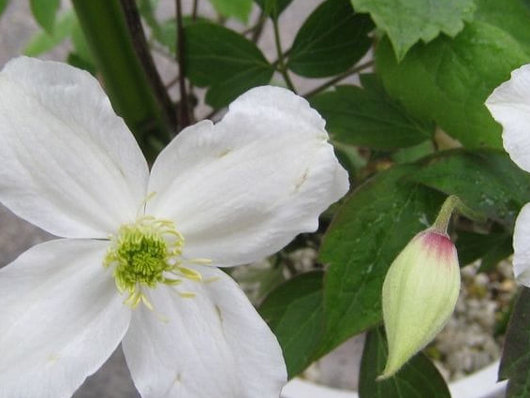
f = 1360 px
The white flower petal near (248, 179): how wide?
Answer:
2.7 cm
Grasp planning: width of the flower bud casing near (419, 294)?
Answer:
1.4 cm
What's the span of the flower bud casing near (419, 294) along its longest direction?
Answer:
3.0 cm
